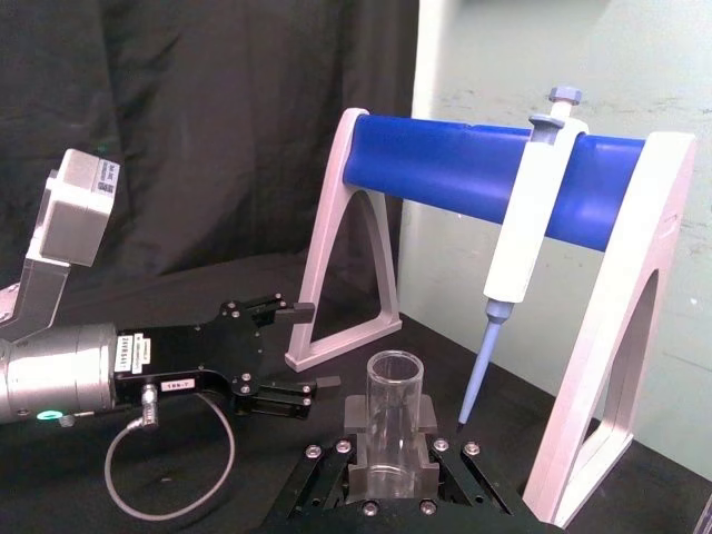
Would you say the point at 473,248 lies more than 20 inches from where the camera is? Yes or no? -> yes
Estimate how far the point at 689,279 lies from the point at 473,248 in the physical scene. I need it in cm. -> 36.3
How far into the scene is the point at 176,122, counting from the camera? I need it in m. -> 0.652
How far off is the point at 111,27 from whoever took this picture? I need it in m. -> 0.566
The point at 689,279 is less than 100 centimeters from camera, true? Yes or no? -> yes
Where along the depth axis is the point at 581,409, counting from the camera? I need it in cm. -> 27.2
